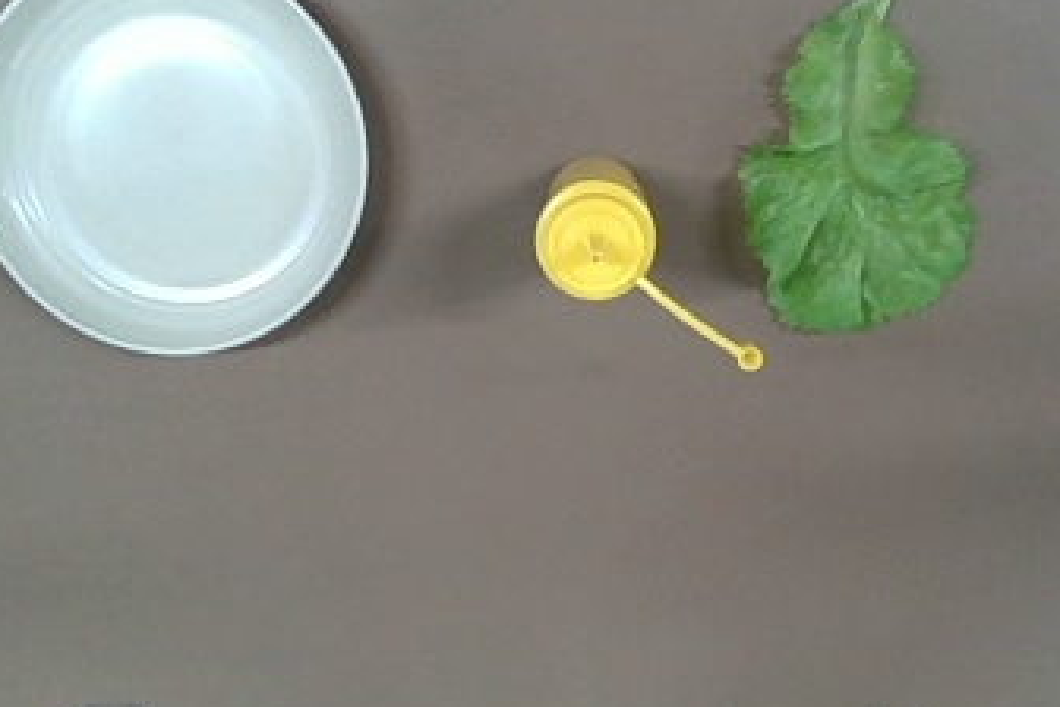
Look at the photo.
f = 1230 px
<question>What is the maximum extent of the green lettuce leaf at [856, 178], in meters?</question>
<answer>close to 0.145 meters</answer>
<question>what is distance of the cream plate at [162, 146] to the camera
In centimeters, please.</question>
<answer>Somewhere near 60.7 centimeters.</answer>
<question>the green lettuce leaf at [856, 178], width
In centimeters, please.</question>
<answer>Around 9.6 centimeters across.</answer>
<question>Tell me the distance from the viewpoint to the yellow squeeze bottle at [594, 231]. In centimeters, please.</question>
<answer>The yellow squeeze bottle at [594, 231] sits about 47.0 centimeters away.</answer>
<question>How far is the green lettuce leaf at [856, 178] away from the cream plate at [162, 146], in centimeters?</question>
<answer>I'd say 34.5 centimeters.</answer>
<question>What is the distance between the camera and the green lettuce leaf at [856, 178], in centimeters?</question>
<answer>60.2 centimeters or so.</answer>
